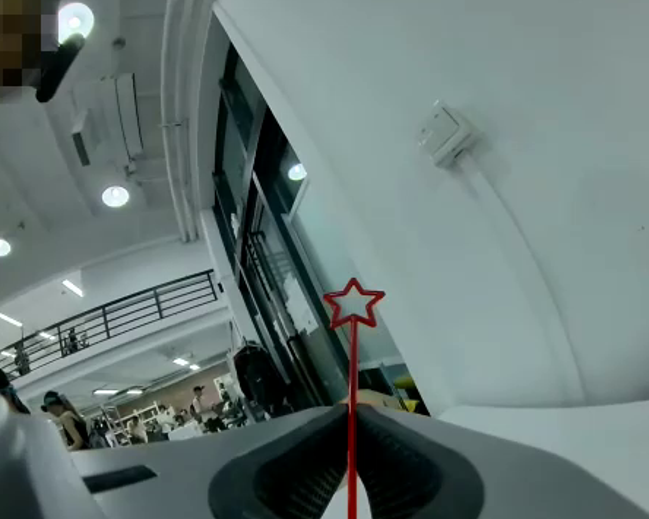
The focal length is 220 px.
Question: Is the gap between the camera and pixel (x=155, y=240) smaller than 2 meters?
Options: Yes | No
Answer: No

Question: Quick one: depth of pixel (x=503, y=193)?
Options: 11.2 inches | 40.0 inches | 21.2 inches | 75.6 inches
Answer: 11.2 inches

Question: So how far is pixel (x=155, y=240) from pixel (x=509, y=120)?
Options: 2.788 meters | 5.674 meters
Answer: 5.674 meters

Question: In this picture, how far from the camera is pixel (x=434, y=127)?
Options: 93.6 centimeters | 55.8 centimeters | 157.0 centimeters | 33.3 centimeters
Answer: 33.3 centimeters

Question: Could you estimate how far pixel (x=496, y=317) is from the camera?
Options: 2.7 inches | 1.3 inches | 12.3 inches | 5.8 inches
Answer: 12.3 inches

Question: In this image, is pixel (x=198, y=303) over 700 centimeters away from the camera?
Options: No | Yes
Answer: No

